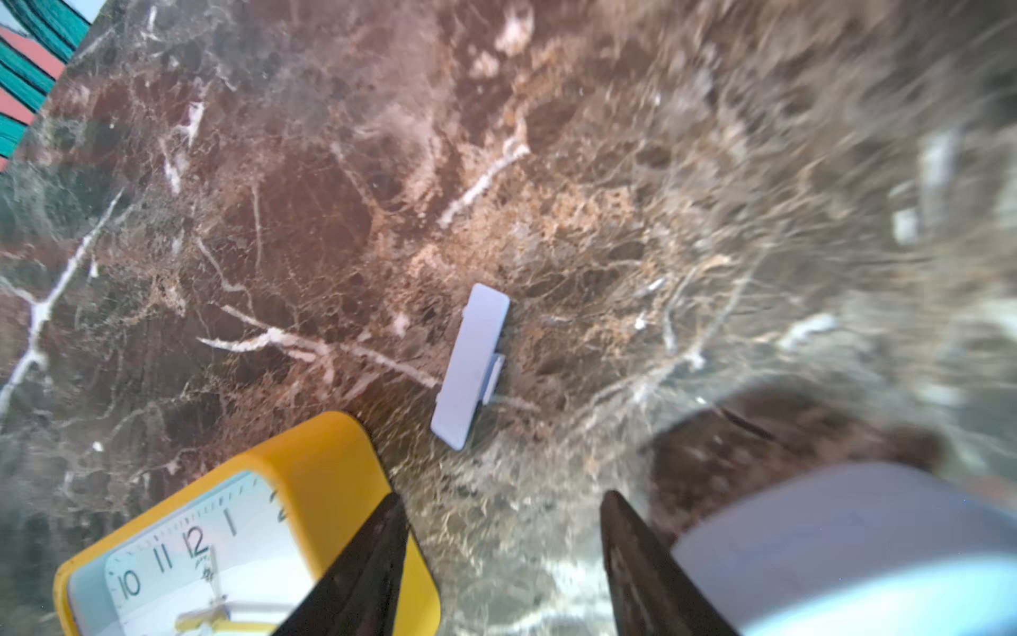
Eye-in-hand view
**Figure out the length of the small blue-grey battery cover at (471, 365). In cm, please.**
Best guess, 6.1 cm.

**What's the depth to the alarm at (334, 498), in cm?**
I'd say 12.6 cm.

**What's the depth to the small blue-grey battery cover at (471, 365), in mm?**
Around 138 mm.

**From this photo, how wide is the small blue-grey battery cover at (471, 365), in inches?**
0.8 in or so.

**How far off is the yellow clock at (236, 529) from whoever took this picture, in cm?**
Roughly 12.4 cm from the viewpoint.

